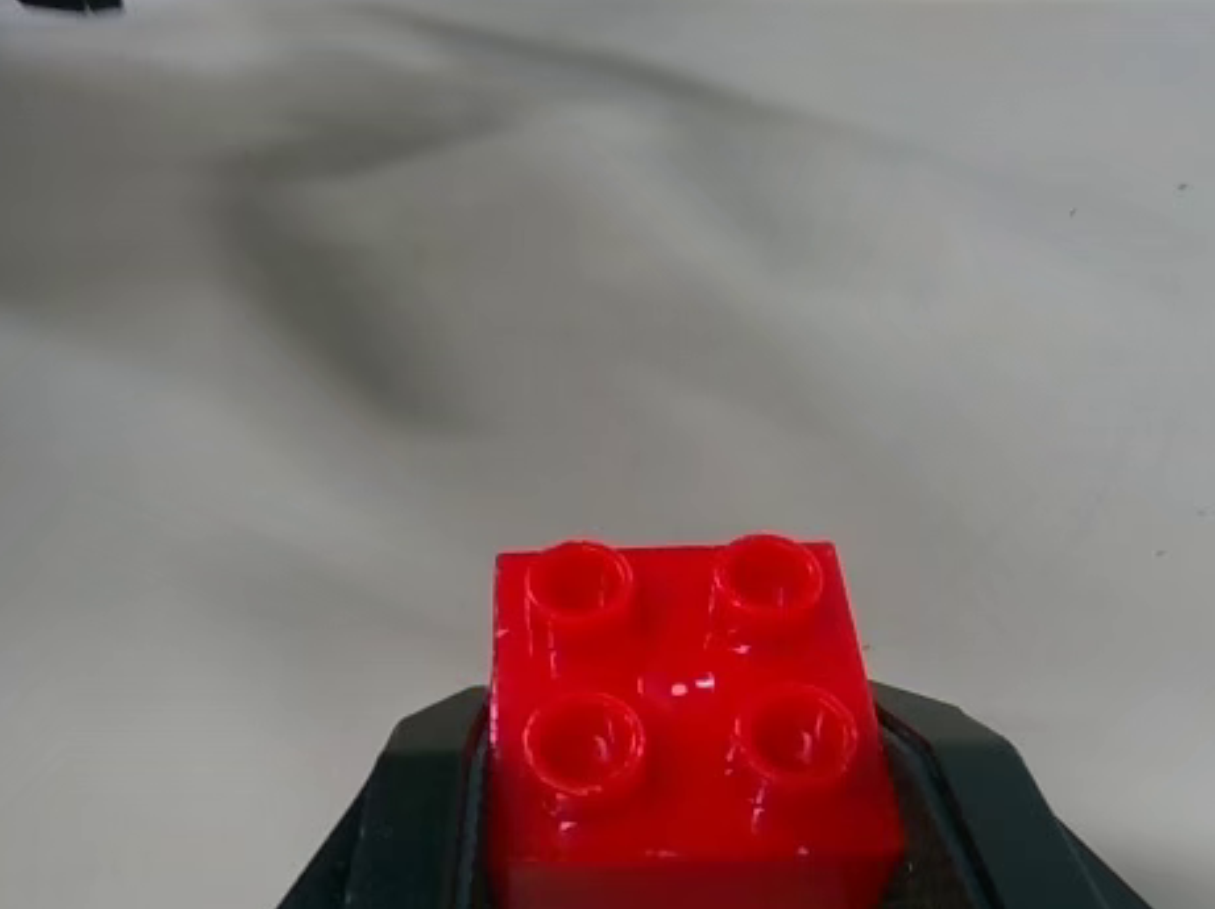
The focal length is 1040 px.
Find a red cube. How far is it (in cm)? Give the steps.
Pixel: (697, 844)
Edges: (487, 785), (885, 773)
Span in pixels = √((885 − 487)² + (785 − 773)²) = 398 px
True span ≈ 3.0 cm
Distance from the camera = focal length × true span / span in pixels = 1040 × 3.0 / 398 = 7.8 cm
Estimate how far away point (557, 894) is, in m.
0.077
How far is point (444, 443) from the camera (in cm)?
16.8
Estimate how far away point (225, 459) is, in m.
0.166
